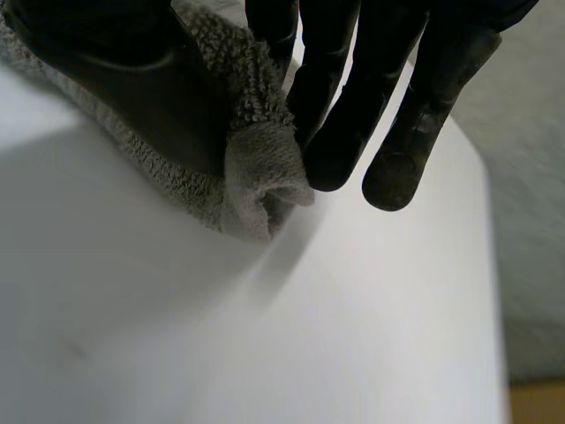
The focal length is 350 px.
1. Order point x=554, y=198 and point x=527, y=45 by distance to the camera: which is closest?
point x=527, y=45
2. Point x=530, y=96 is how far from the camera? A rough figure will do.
556 millimeters
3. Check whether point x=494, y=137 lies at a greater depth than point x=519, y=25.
yes
